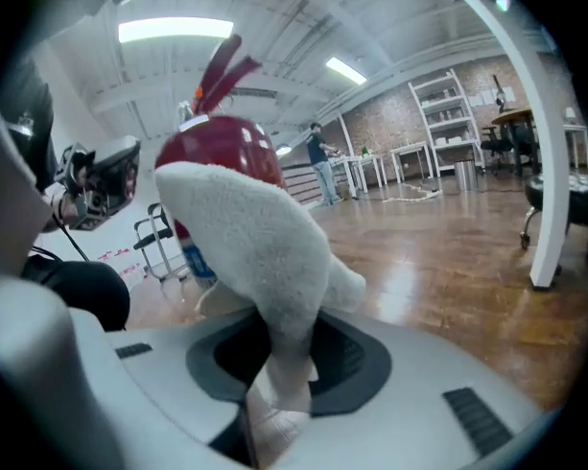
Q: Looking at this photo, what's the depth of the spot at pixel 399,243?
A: 60.0 cm
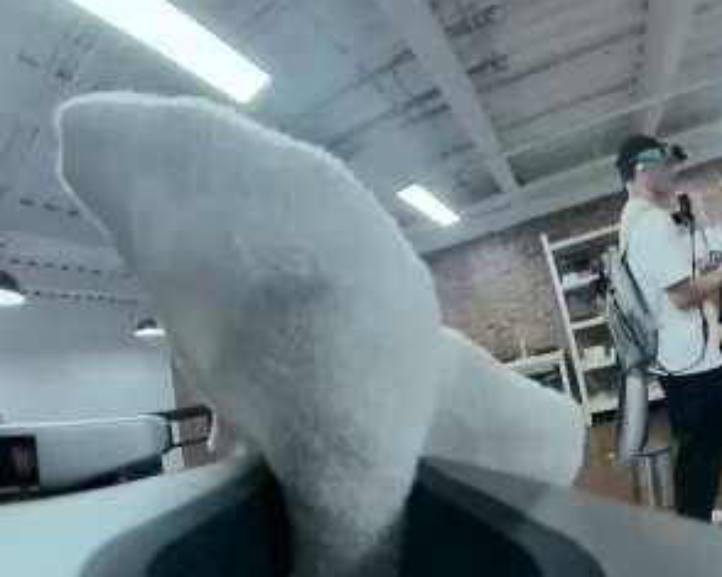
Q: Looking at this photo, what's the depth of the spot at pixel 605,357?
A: 335.6 cm
